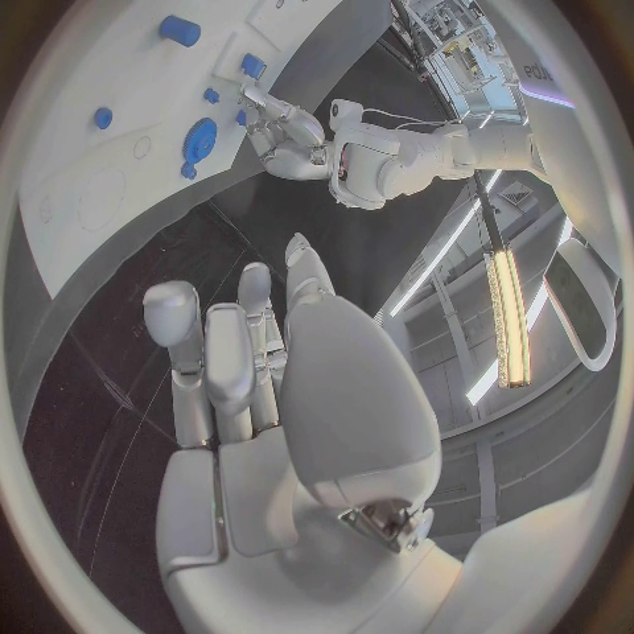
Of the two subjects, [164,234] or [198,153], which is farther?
[164,234]

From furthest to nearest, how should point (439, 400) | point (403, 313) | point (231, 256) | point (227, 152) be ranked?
1. point (403, 313)
2. point (439, 400)
3. point (231, 256)
4. point (227, 152)

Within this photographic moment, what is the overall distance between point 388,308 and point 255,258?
227.6 centimetres

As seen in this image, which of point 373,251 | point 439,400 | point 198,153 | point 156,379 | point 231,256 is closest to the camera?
point 198,153

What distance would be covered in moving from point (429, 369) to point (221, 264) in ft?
10.034

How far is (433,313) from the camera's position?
105.68 inches

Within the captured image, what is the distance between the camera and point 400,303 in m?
2.525

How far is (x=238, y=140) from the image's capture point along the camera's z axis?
0.953 ft

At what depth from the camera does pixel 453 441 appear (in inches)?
49.64

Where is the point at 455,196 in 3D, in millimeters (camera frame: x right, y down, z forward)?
(1206, -807, 1074)

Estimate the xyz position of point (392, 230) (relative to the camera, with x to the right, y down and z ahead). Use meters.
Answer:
(0.594, -0.499, 1.159)

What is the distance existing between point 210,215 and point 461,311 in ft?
10.772

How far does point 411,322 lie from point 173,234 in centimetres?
343.4

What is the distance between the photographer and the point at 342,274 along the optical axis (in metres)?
1.255

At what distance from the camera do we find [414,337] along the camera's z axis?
2.858m

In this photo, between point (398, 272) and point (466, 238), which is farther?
point (466, 238)

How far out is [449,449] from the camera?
1275 millimetres

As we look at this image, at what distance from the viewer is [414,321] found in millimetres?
2944

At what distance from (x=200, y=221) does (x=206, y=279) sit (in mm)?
225

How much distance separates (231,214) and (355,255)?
834 millimetres

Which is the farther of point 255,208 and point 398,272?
point 398,272

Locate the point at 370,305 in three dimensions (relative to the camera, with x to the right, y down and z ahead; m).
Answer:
(0.482, -0.068, 1.397)

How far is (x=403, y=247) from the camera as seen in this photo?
1.217 meters
